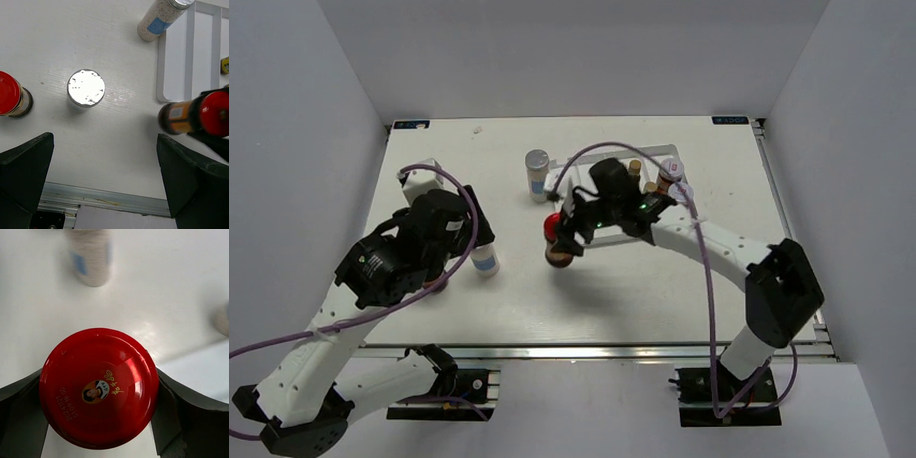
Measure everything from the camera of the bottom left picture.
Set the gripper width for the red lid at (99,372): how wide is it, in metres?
0.062 metres, roughly.
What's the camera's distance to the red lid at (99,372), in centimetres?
Maybe 9.7 centimetres.
